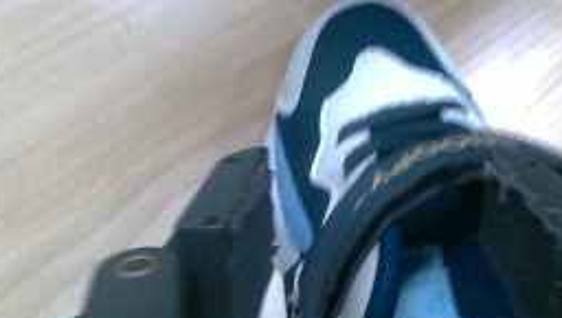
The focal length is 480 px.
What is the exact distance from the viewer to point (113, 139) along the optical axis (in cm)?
22.6

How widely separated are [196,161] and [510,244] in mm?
156

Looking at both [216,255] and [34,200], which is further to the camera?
[34,200]

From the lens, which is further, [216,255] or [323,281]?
[323,281]

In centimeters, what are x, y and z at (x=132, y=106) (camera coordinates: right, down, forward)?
(-6.7, -2.4, 23.3)

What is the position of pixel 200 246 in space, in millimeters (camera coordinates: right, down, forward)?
(-13, 14, 79)

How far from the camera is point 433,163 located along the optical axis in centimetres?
10.7

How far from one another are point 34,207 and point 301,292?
0.14m

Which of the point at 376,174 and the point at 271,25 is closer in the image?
the point at 376,174

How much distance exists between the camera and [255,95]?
0.23 meters

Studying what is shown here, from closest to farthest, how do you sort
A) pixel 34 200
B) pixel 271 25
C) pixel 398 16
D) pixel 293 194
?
pixel 293 194, pixel 398 16, pixel 34 200, pixel 271 25

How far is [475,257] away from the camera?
0.436ft

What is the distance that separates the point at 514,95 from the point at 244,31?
0.453ft

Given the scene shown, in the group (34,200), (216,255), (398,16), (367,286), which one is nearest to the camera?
(216,255)

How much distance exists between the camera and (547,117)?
0.712 feet

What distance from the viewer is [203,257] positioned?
0.262 ft

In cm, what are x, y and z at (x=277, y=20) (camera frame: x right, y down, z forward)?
(-0.1, -7.0, 25.0)

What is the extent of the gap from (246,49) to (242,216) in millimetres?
173

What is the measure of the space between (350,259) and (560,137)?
0.16 meters

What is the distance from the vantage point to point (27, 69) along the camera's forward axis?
9.68 inches

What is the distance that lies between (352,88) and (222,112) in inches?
3.06

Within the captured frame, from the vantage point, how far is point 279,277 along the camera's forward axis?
19.3 centimetres

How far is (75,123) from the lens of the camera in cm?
23.1
